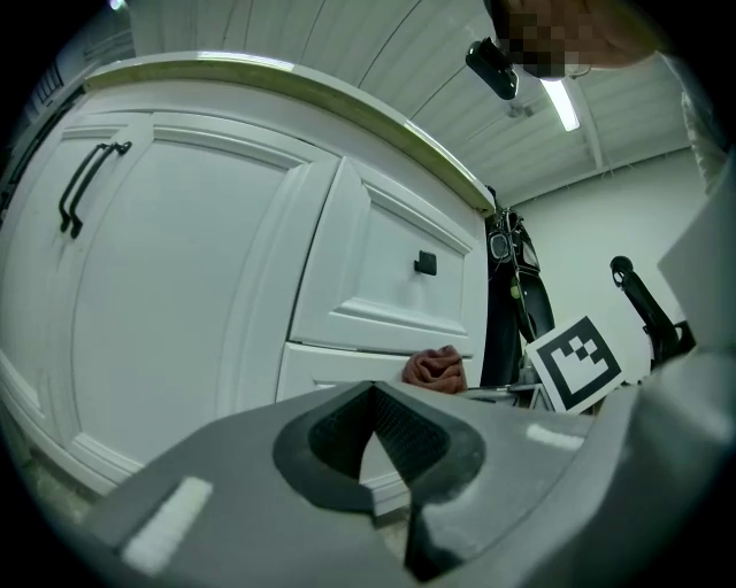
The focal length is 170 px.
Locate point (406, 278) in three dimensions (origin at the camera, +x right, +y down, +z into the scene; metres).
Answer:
(0.049, -0.019, 0.216)

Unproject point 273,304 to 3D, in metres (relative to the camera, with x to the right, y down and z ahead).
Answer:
(-0.081, 0.010, 0.138)

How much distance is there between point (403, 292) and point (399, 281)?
0.53 inches

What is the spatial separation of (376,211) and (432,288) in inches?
5.12

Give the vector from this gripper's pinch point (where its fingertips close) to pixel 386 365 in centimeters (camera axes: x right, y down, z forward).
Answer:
(1.3, 2.5, 6.9)

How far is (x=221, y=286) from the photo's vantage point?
0.401 ft

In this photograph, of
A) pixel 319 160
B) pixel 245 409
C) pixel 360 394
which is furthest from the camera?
pixel 319 160

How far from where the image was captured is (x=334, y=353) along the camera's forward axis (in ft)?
0.51

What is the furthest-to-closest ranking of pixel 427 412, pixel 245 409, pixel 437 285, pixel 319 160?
pixel 437 285 → pixel 319 160 → pixel 245 409 → pixel 427 412

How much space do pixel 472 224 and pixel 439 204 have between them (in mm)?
106

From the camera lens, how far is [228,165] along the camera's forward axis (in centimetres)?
12.7

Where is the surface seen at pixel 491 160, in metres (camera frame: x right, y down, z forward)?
(1.683, -1.818, 1.697)

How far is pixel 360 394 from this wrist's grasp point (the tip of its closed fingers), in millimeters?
22

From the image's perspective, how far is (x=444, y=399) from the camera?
8.1cm

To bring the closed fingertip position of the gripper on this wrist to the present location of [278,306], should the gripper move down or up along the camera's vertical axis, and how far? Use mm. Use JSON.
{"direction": "up", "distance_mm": 42}

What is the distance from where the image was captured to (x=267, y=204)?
14.6cm

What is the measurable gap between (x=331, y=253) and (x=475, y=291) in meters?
0.26

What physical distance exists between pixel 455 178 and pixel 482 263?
7.00 inches

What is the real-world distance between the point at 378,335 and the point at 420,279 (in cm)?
9.9

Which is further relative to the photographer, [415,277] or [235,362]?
[415,277]

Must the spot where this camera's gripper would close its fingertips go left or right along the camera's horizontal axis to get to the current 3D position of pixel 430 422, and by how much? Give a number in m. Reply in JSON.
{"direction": "right", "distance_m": 0.019}

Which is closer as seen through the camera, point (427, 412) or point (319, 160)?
point (427, 412)

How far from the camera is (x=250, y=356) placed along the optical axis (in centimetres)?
12.4

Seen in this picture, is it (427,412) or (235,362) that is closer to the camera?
(427,412)

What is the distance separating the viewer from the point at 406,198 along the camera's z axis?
22.0cm

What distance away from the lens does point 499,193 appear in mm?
2187

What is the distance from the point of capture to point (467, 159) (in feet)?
6.01
